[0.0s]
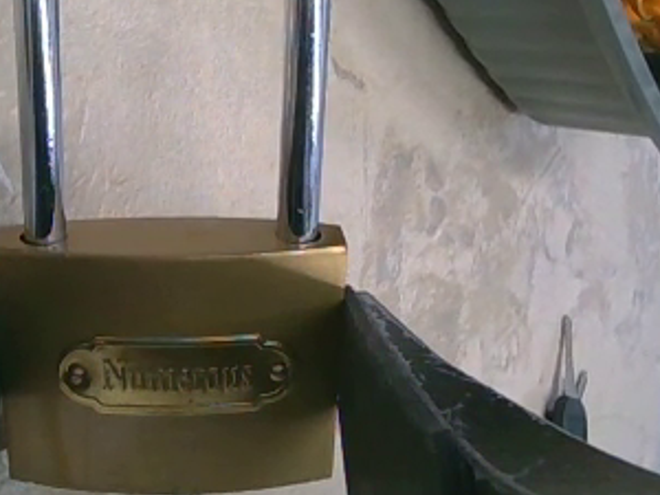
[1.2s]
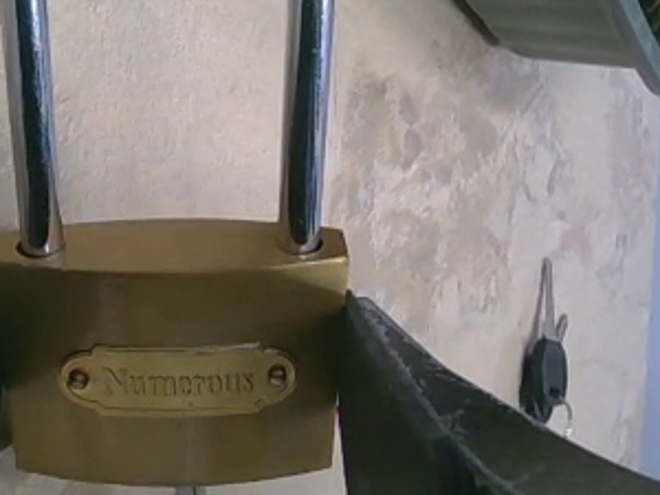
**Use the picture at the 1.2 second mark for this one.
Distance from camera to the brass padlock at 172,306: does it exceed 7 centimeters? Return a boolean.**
True

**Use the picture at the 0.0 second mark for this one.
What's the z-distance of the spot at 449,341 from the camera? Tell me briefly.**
About 31.0 centimeters.

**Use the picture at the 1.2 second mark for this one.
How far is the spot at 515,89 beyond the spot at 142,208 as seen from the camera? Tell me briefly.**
By about 17.6 centimeters.

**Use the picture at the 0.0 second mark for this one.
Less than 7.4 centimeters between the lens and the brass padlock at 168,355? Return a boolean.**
False

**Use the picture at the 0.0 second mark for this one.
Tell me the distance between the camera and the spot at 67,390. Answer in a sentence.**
That's 13.7 centimeters.

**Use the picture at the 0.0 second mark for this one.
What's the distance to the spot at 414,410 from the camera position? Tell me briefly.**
Around 10.3 centimeters.

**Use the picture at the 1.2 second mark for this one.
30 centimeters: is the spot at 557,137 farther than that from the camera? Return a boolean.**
True

